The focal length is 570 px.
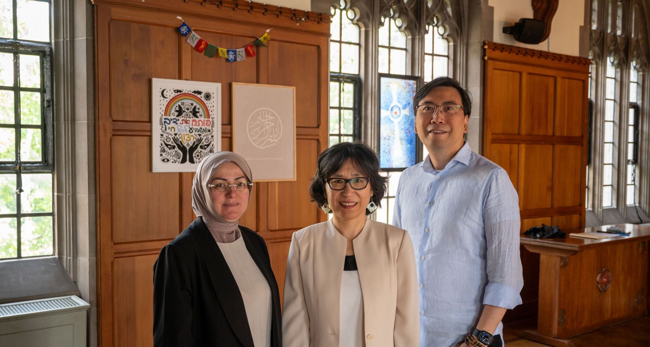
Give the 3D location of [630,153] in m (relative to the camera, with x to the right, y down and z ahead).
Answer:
(4.32, -0.29, 8.05)

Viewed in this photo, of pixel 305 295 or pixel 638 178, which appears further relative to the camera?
pixel 638 178

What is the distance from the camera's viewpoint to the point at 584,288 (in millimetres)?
5371

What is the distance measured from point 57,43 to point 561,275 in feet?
14.8

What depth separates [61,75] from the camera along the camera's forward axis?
3764mm

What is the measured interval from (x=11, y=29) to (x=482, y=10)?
4.20 m

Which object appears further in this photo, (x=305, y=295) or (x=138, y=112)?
(x=138, y=112)

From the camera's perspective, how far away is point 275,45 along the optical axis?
4.45m

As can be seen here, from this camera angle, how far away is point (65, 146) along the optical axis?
3756 mm

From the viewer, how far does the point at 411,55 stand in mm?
5586

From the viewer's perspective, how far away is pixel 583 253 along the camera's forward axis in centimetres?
534

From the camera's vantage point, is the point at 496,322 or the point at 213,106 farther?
the point at 213,106

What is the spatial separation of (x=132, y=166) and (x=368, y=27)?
8.36 feet

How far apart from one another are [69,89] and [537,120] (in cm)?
473

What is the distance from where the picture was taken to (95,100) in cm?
366

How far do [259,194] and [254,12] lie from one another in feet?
4.55

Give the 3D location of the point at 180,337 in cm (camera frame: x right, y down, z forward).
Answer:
(-47, 54, 187)

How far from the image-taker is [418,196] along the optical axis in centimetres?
226

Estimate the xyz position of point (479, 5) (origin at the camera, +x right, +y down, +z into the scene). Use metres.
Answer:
(1.55, -1.69, 5.71)

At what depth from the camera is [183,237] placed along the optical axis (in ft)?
6.49

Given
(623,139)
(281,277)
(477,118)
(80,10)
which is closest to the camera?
(80,10)

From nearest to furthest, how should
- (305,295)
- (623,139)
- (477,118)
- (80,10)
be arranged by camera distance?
(305,295), (80,10), (477,118), (623,139)

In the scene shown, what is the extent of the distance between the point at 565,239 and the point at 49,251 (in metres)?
4.35
